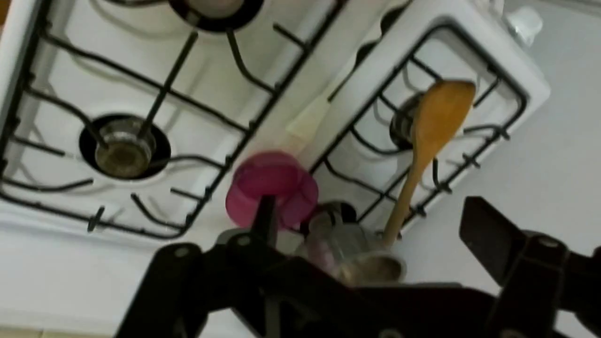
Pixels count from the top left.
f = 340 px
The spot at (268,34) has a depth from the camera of 37.1 cm.
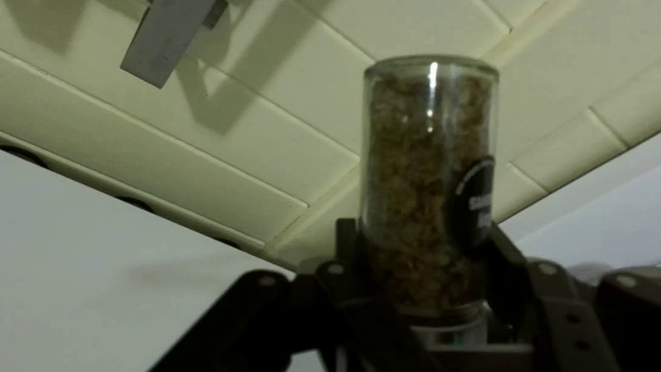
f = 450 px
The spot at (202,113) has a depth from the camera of 38.8 cm.
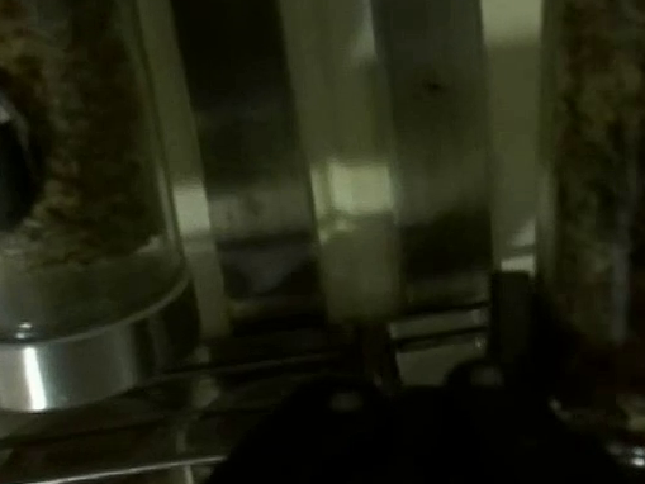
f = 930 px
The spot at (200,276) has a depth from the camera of 25.2 cm.
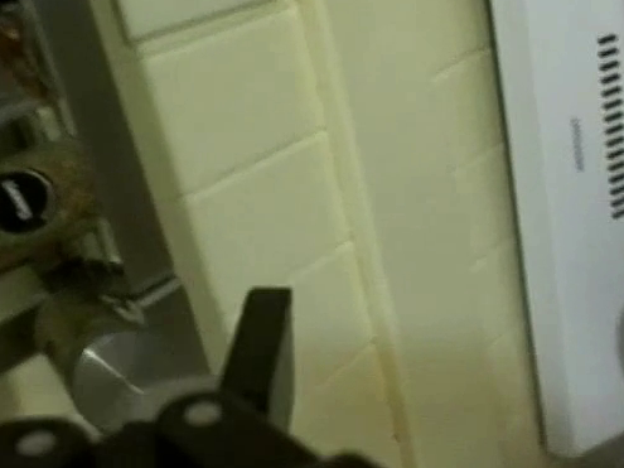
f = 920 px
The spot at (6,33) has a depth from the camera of 39.9 cm.
